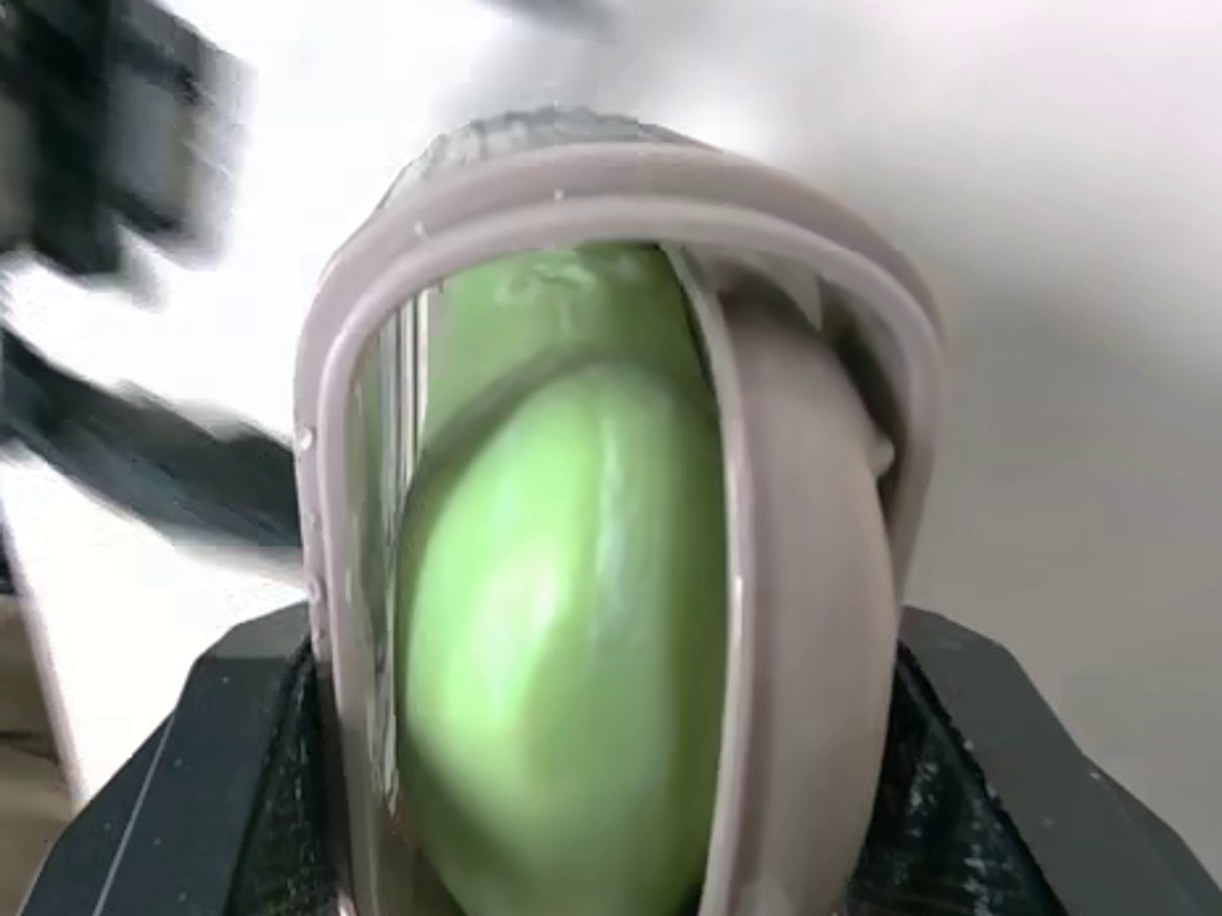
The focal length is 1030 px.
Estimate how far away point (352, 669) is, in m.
0.072
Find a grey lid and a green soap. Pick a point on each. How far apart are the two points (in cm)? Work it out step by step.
Grey lid: at (814, 315), depth ≈ 6.9 cm
Green soap: at (560, 632), depth ≈ 6.0 cm
Difference in the image plane ≈ 2.7 cm
Depth difference = 6.9 − 6.0 = 0.9 cm
Distance = √(difference in the image plane² + depth difference²) = √(2.7² + 0.9²) = 2.8 cm
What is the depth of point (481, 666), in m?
0.063
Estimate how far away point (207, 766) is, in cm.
6.5
